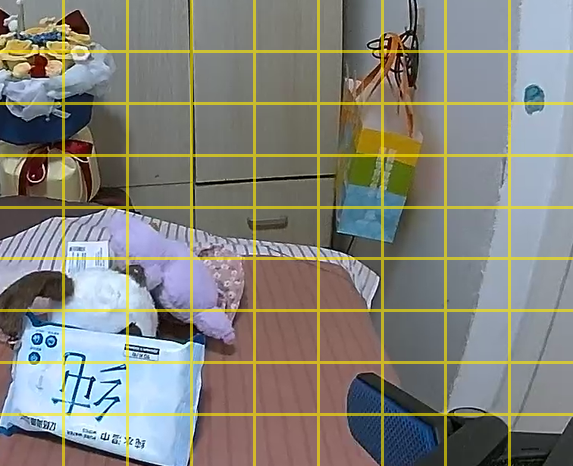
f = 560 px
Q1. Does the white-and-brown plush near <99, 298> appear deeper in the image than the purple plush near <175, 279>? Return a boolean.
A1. false

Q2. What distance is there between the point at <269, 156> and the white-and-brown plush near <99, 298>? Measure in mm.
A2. 981 mm

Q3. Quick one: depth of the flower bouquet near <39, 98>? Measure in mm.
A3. 838 mm

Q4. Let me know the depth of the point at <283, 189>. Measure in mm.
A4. 1346 mm

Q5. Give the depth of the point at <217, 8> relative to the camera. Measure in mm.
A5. 1137 mm

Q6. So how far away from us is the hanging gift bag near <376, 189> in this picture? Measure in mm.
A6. 921 mm

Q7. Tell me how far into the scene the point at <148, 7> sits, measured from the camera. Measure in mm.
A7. 1094 mm

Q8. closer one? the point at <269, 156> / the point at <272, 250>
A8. the point at <272, 250>

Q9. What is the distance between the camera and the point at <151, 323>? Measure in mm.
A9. 370 mm

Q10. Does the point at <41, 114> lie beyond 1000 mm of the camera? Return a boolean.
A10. false

